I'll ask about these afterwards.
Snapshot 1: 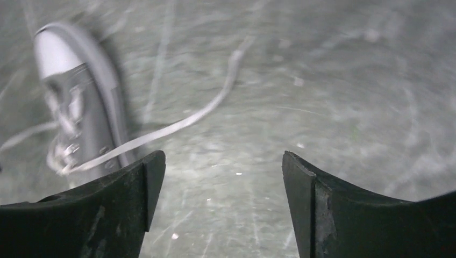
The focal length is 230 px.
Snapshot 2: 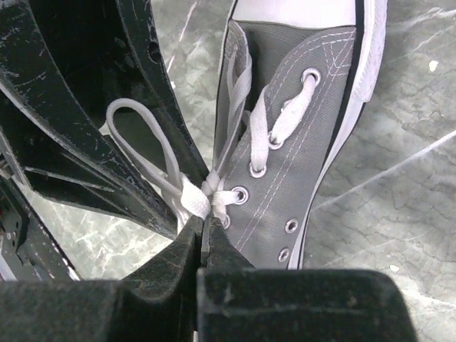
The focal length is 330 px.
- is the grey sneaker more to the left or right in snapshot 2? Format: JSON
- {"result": "right"}
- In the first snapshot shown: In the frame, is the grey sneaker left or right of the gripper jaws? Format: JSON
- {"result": "left"}
